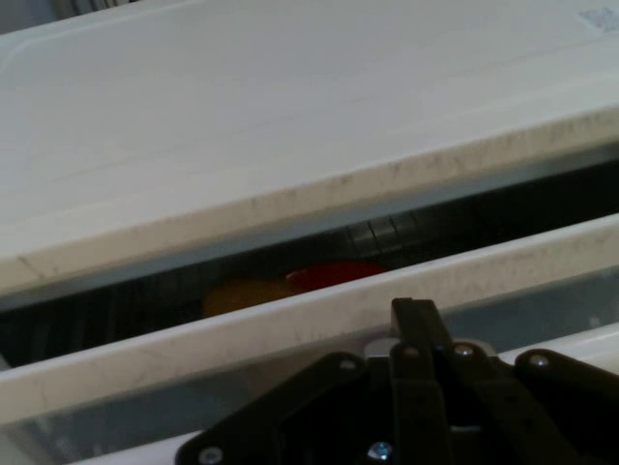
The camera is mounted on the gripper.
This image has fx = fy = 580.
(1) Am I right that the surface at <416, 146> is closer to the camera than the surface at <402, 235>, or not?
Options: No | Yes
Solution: Yes
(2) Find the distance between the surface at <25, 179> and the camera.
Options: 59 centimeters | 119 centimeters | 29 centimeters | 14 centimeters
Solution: 29 centimeters
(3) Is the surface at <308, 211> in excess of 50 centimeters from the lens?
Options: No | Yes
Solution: No
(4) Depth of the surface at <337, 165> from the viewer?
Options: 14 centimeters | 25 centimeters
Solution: 25 centimeters
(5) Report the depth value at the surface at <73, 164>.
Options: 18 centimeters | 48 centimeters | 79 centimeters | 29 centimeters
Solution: 29 centimeters
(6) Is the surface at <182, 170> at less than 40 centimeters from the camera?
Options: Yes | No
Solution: Yes
